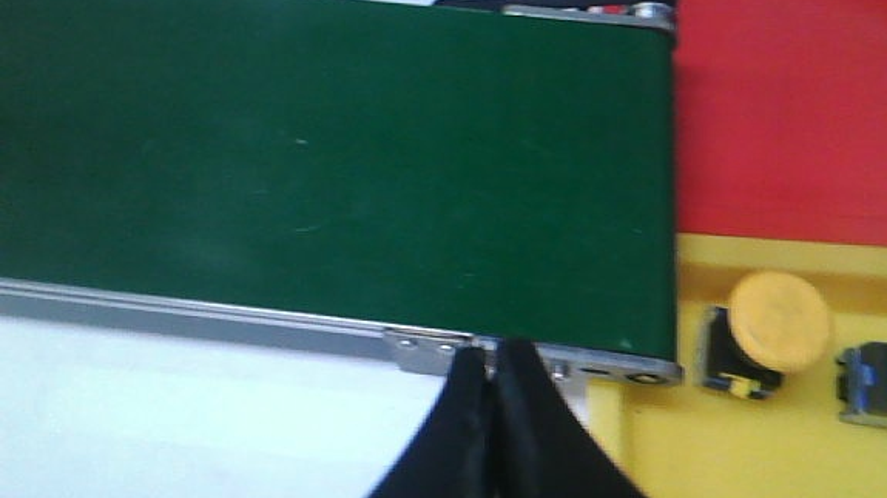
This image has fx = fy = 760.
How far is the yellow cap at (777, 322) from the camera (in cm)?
27.4
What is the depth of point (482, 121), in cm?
32.2
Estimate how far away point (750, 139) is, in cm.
39.9
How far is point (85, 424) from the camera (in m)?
0.339
